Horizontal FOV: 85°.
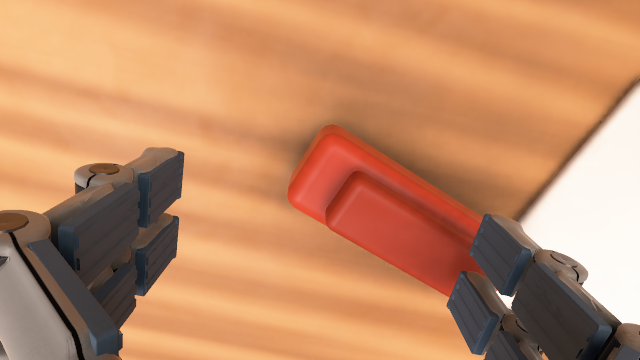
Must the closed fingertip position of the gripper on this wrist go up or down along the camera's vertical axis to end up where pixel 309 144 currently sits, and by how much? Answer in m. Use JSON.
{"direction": "up", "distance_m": 0.043}

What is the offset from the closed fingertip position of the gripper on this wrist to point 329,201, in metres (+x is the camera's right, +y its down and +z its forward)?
(0.002, -0.012, 0.027)

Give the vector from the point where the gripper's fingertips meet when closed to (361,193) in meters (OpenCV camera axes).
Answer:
(0.016, -0.017, 0.008)

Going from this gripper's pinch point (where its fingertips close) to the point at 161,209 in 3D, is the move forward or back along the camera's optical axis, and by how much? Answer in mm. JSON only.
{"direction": "back", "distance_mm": 25}

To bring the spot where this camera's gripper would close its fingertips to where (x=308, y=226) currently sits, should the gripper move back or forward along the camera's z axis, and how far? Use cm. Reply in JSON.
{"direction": "forward", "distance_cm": 7.1}

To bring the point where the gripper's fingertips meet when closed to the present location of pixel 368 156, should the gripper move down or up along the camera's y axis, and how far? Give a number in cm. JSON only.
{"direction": "up", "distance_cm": 3.4}

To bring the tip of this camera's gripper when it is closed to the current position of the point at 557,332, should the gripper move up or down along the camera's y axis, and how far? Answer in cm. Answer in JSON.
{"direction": "down", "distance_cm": 1.9}

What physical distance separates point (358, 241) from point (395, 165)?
0.152ft

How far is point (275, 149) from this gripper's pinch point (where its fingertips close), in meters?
0.073

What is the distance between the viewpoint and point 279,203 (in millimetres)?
213

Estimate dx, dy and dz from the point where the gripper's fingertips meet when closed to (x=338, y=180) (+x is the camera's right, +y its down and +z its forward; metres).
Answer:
(0.006, -0.022, 0.023)

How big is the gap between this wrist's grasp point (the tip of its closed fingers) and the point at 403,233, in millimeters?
38

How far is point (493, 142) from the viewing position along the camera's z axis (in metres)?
0.198

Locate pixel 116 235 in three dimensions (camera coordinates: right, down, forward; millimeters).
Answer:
(-55, 15, 95)

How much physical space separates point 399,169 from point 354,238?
1.74 inches

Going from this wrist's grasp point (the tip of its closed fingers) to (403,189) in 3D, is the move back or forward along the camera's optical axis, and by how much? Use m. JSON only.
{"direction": "forward", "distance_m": 0.025}

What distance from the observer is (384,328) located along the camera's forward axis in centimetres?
24.6

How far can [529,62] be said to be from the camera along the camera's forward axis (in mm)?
183

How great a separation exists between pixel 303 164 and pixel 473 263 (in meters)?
0.094

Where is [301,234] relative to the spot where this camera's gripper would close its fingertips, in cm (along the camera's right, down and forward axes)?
(-1.4, 1.1, 7.3)
